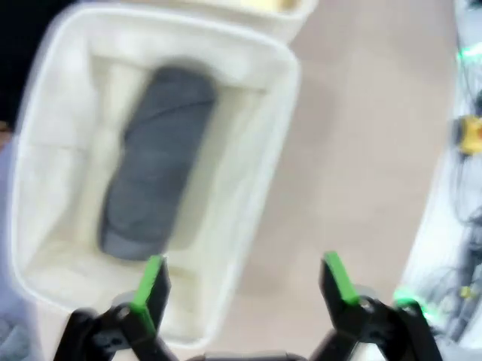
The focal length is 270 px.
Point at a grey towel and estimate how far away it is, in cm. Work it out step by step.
Pixel: (154, 192)
Edge pixels: (123, 152), (189, 175)
Apparent span = √((189 - 123)² + (175 - 152)²) = 70 px
Physical span ≈ 7.1 cm
Distance from the camera = focal length × physical span / apparent span = 270 × 7.1 / 70 = 27.4 cm
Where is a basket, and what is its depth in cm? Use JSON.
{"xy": [256, 173], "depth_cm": 21.5}
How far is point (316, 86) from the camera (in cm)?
31.7
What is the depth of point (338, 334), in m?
0.079
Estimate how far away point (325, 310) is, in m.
0.378
